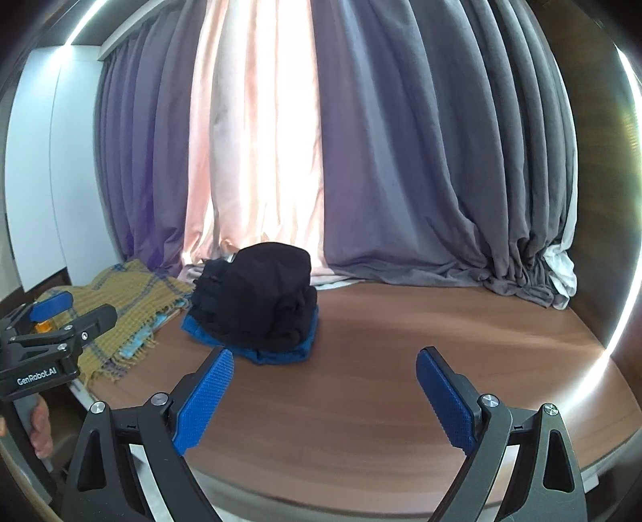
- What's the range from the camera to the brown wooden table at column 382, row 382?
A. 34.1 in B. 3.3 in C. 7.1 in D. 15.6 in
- D
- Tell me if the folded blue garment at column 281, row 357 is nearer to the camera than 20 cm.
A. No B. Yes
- A
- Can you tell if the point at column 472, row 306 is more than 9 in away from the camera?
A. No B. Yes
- B
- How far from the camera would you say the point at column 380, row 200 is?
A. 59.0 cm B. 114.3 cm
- A
